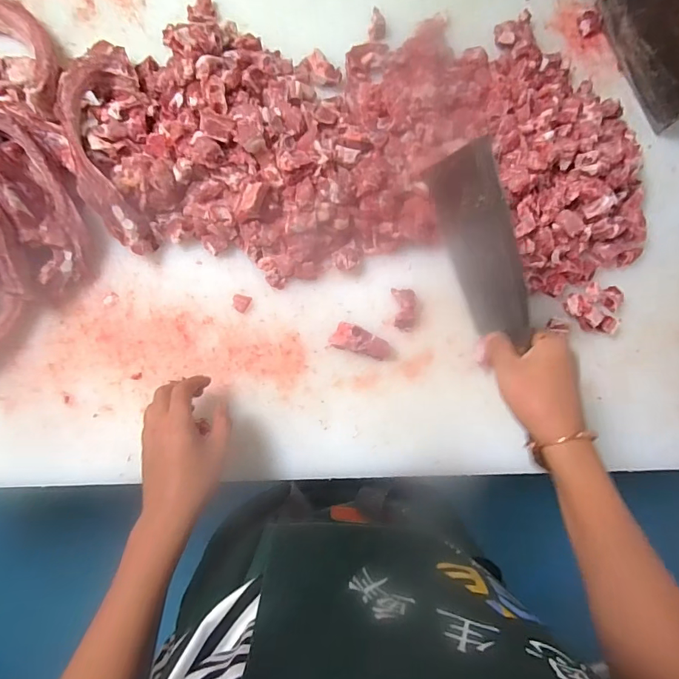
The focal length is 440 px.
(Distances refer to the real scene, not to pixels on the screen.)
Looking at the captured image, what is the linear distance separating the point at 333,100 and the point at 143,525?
1.809ft

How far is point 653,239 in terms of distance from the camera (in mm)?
647

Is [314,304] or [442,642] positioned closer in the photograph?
[442,642]

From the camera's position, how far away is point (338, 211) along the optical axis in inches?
21.77

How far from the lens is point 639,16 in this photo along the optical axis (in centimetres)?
60.1

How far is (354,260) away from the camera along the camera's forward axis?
571 millimetres

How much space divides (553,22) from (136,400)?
808 mm

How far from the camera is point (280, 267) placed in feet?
1.850

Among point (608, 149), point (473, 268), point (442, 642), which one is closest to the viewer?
point (442, 642)

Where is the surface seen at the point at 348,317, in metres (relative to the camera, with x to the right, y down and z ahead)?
(0.013, -0.030, 0.586)

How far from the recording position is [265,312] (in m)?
0.574

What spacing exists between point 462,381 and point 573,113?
1.274ft

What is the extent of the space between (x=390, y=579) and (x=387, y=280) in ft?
1.286

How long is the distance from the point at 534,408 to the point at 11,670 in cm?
150.5

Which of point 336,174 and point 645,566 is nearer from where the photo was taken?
point 645,566

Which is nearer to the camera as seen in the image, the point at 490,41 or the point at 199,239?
the point at 199,239

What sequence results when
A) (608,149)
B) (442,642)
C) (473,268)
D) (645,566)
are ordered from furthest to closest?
(608,149) → (473,268) → (645,566) → (442,642)

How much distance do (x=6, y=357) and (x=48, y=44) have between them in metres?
0.381

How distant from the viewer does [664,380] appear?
63.0 centimetres

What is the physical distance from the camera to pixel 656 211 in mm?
650

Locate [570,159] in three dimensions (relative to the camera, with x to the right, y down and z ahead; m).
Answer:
(0.309, -0.241, 0.584)

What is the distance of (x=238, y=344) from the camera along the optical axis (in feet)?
1.861

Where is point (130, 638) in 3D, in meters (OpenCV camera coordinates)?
(-0.171, 0.244, 0.356)
